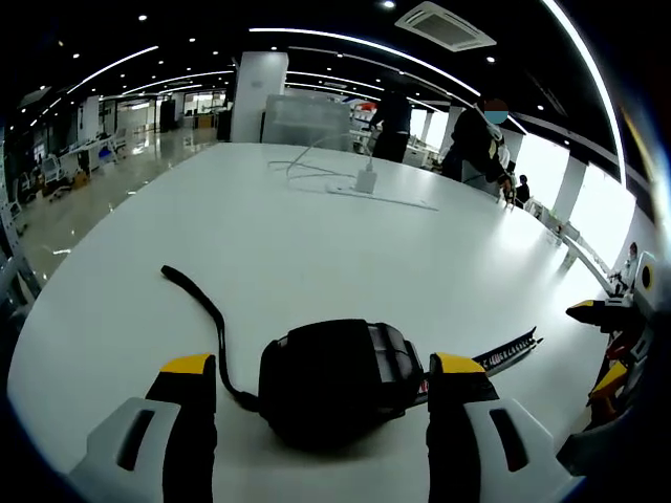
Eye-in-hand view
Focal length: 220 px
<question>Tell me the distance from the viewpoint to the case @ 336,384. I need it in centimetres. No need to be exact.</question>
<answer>approx. 7 centimetres</answer>
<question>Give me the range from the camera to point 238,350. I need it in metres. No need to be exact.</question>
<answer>approx. 0.16 metres</answer>
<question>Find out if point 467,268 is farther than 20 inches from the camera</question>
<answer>no</answer>
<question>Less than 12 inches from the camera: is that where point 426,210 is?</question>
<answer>no</answer>
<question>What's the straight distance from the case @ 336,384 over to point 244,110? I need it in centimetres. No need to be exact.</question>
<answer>approx. 428 centimetres</answer>
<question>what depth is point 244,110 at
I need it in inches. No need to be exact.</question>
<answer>approx. 122 inches</answer>
